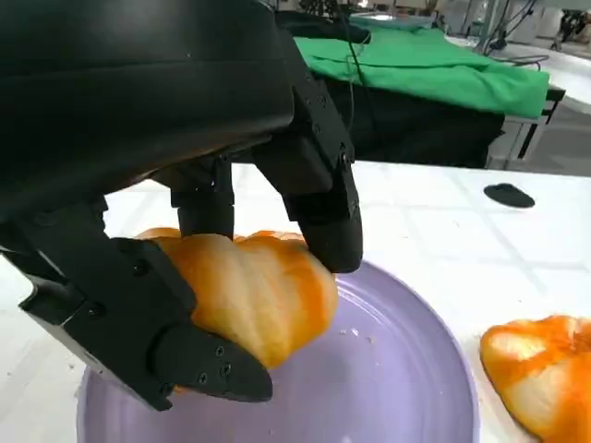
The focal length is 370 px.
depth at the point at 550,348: 21 cm
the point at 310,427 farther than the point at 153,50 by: 12 cm
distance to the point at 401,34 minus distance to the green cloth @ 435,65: 38 cm
